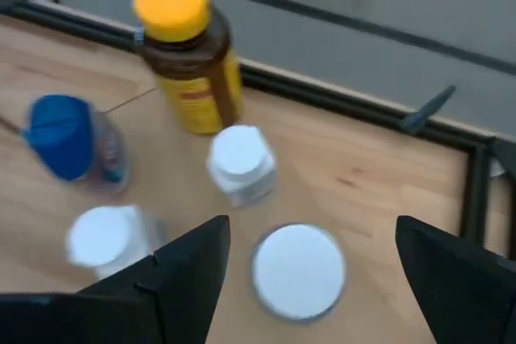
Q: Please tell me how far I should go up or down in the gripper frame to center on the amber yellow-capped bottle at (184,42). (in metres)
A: 0.065 m up
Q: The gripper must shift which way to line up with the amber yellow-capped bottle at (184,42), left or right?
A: Left
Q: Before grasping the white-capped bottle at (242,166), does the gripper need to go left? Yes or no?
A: Yes
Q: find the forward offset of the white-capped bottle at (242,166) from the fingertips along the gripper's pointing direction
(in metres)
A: 0.113 m
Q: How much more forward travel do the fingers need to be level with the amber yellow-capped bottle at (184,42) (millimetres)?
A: 136 mm
